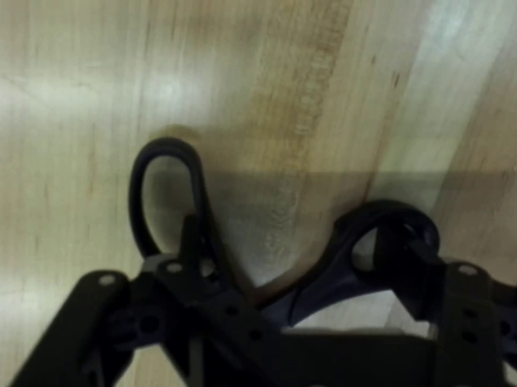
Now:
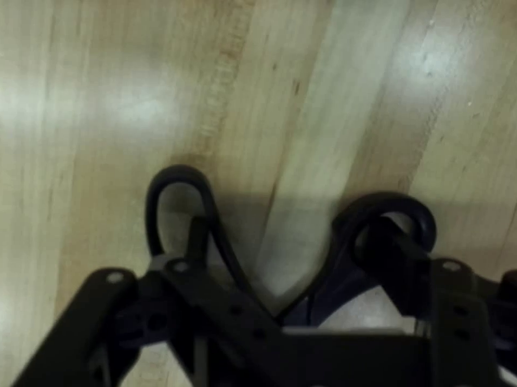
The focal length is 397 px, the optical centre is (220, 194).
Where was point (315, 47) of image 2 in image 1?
[418, 36]
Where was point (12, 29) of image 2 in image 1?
[108, 38]
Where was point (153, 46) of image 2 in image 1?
[247, 46]
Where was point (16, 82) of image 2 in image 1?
[111, 90]
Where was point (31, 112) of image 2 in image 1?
[126, 119]
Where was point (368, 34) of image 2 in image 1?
[477, 18]
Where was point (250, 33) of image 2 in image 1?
[348, 26]
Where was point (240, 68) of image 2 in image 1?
[337, 63]
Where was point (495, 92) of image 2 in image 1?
out of view
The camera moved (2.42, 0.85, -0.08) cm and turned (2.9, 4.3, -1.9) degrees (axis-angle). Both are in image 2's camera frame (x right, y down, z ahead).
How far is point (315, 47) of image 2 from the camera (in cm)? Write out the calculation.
In image 1: (418, 36)
Lens distortion: small
With the camera's turn undone = (418, 36) rotated by (-2.9, -4.3, 1.9) degrees = (383, 69)
Shift in x = 383 − 315 = 68 px
Pixels from centre = 383 − 220 = 163 px
Depth = (focal length × move right − pixels from centre × move ahead) ÷ shift = (397 × 2.42 − 163 × (-0.08)) ÷ 68 = (960.74 − (-13.04)) ÷ 68 = 973.78 ÷ 68 = 14.3 cm
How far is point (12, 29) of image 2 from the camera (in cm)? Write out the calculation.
In image 1: (108, 38)
Lens distortion: small
With the camera's turn undone = (108, 38) rotated by (-2.9, -4.3, 1.9) degrees = (83, 53)
Shift in x = 83 − 12 = 71 px
Pixels from centre = 83 − 220 = -137 px
Depth = (focal length × move right − pixels from centre × move ahead) ÷ shift = (397 × 2.42 − (-137) × (-0.08)) ÷ 71 = (960.74 − 10.96) ÷ 71 = 949.78 ÷ 71 = 13.4 cm
